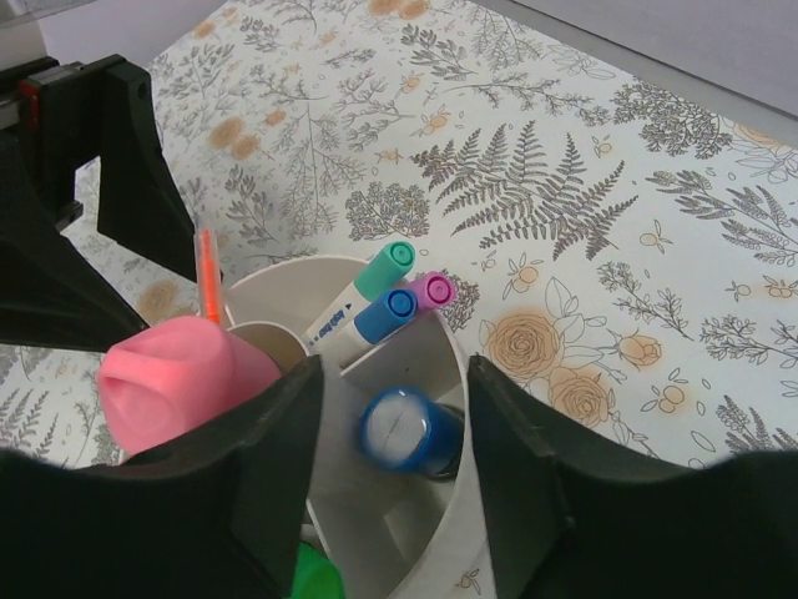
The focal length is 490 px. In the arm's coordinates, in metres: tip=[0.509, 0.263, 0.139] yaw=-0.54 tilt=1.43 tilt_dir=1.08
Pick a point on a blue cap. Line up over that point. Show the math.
Blue cap: pixel (394, 306)
Where the gripper would land: (426, 404)
Gap right in the image: about 0.001 m
Gap up in the image: about 0.020 m
Image right, in the arm's axes = (cos(yaw), sin(yaw)) = (cos(-0.54), sin(-0.54)) = (0.858, -0.514)
Image up, in the arm's axes = (-sin(yaw), cos(yaw)) = (0.514, 0.858)
Move = gap right * image right + gap up * image up = 0.001 * (0.858, -0.514) + 0.020 * (0.514, 0.858) = (0.011, 0.017) m
New position = tip + move = (0.509, 0.263) + (0.011, 0.017) = (0.520, 0.280) m
Distance to move = sqrt(0.011^2 + 0.017^2) = 0.02025 m
Already lined up (within 0.02 m)? 0.02025 >= 0.02, so no
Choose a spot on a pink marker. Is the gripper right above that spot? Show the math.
Pink marker: pixel (433, 290)
Where the gripper would land: (426, 404)
Gap right in the image: about 0.013 m
Gap up in the image: about 0.024 m
Image right, in the arm's axes = (cos(yaw), sin(yaw)) = (cos(-0.54), sin(-0.54)) = (0.858, -0.514)
Image up, in the arm's axes = (-sin(yaw), cos(yaw)) = (0.514, 0.858)
Move = gap right * image right + gap up * image up = 0.013 * (0.858, -0.514) + 0.024 * (0.514, 0.858) = (0.023, 0.014) m
New position = tip + move = (0.509, 0.263) + (0.023, 0.014) = (0.532, 0.277) m
Distance to move = sqrt(0.023^2 + 0.014^2) = 0.027 m
Lined up (within 0.02 m)? 0.027 >= 0.02, so no
